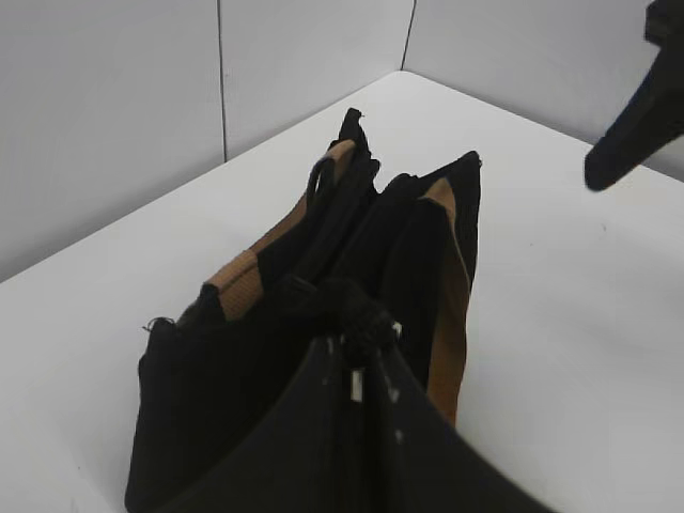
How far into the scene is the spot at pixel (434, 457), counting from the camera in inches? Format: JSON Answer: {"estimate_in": 2.9}
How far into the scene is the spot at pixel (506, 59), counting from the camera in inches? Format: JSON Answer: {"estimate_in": 31.9}
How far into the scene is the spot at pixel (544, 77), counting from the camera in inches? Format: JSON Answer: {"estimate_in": 31.2}
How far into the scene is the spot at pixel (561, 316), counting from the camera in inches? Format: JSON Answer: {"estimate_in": 20.3}
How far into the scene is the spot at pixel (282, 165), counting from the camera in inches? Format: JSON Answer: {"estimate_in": 25.4}
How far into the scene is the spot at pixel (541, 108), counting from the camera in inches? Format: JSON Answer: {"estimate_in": 32.3}
